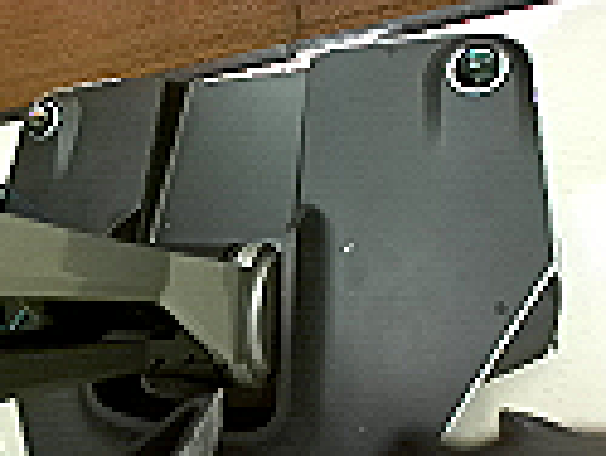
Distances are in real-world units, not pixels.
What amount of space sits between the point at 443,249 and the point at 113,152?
0.406 meters

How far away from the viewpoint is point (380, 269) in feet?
1.328

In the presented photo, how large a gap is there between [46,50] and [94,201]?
0.658m

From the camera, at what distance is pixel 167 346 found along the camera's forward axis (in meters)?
0.295

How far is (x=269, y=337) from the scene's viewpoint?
1.173 feet

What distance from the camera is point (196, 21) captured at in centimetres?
84.9

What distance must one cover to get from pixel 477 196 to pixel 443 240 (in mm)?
51

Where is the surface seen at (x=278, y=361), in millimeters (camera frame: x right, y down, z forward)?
(-21, 118, 385)

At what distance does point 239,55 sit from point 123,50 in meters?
0.271

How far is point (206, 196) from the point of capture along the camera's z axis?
0.517m

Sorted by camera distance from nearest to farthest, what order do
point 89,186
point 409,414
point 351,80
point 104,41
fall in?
1. point 409,414
2. point 351,80
3. point 89,186
4. point 104,41

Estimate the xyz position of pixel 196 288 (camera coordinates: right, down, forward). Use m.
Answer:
(-0.072, 0.041, 0.295)

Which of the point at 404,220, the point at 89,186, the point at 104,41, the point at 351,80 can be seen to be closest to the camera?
the point at 404,220

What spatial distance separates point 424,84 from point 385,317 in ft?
0.779

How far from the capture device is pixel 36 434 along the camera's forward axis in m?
0.463

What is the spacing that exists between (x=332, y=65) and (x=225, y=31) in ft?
1.441

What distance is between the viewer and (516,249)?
38.3 centimetres

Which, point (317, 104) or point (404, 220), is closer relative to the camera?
point (404, 220)

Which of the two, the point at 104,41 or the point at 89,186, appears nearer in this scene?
the point at 89,186

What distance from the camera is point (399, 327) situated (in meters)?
0.386

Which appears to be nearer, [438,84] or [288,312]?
[288,312]

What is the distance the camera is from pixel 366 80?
0.468m

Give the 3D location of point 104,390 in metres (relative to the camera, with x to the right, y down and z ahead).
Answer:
(-0.196, 0.161, 0.426)
